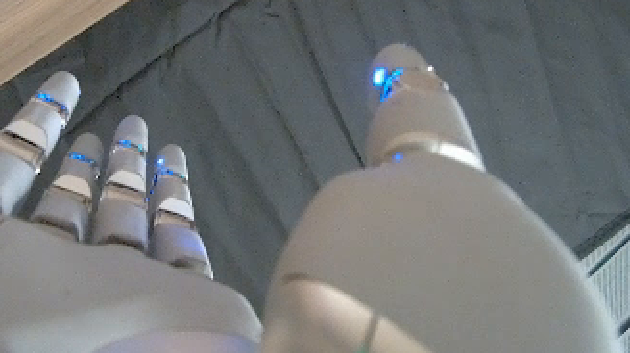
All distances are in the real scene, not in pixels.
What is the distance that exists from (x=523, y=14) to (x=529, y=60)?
0.077 m

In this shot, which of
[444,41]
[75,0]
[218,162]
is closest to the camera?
[75,0]

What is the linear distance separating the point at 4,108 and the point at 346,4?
0.537 m

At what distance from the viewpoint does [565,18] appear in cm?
88.7

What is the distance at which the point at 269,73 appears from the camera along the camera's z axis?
0.661 m

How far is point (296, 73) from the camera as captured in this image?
2.248 ft

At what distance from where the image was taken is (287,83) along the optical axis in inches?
26.80

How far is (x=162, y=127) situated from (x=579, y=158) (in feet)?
2.626

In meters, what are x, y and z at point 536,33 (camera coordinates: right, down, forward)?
(0.375, -0.240, 0.872)

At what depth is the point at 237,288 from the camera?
0.728 m

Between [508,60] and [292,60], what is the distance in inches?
16.14

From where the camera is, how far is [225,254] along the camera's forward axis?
0.702 meters

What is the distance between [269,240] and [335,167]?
16.1 centimetres

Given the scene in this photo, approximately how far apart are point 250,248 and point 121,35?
1.249 ft

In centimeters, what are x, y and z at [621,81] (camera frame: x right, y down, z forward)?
(54.6, -17.1, 96.5)

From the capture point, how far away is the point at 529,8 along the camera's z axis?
33.61 inches

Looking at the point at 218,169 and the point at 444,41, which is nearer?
the point at 218,169

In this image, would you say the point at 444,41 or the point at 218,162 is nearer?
the point at 218,162

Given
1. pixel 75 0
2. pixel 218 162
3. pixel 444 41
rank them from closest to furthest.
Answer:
pixel 75 0
pixel 218 162
pixel 444 41

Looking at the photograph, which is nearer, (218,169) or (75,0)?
(75,0)

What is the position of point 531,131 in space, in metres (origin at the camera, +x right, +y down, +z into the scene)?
(0.379, -0.083, 0.918)

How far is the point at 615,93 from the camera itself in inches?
38.02

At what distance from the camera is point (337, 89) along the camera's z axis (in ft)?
2.398
